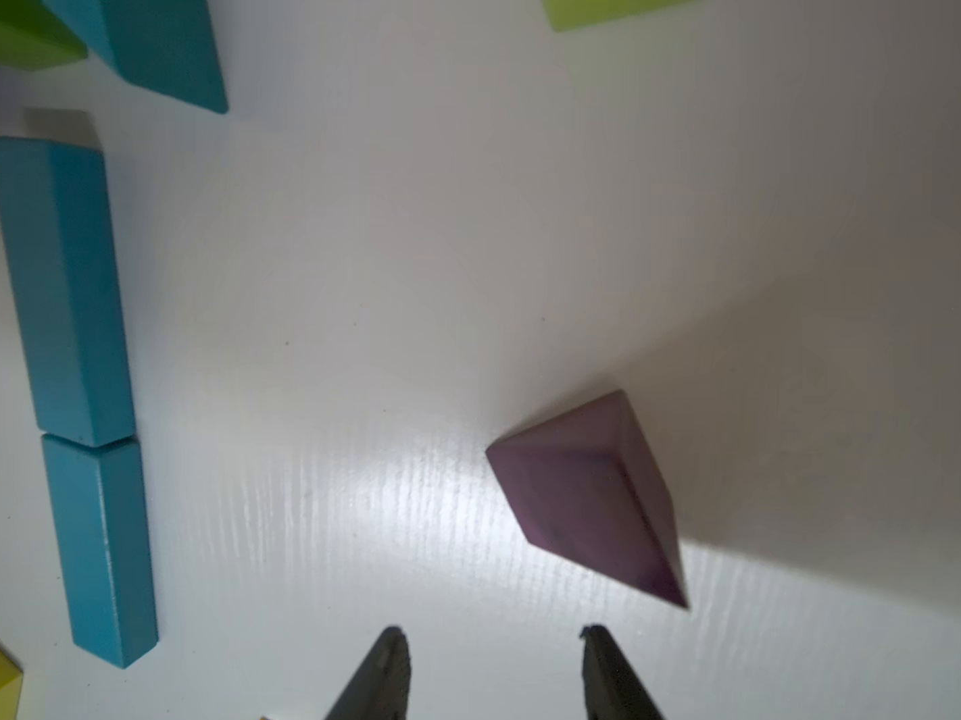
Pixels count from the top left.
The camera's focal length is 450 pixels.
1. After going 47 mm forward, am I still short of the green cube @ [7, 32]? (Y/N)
Y
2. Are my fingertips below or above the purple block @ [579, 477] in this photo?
below
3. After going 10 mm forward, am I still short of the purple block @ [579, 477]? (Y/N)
Y
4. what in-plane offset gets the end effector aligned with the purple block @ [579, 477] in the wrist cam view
20 mm right, 28 mm up
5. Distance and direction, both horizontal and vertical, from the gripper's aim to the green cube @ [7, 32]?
129 mm left, 115 mm up
